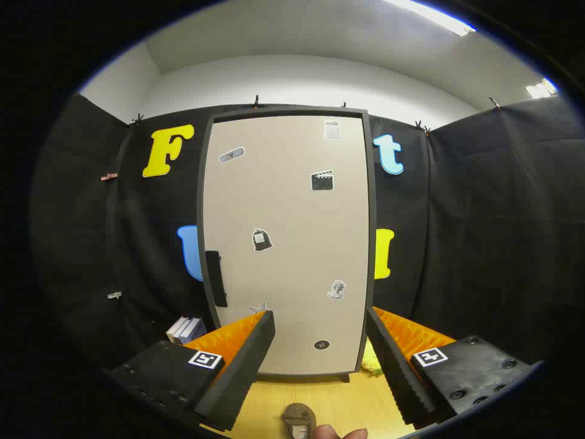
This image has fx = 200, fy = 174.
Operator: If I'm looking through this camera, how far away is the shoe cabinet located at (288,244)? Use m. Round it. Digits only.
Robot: 0.40
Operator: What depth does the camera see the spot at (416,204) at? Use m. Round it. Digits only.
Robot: 0.99
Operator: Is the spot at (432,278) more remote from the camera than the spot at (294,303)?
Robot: Yes
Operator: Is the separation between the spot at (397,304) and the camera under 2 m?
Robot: Yes
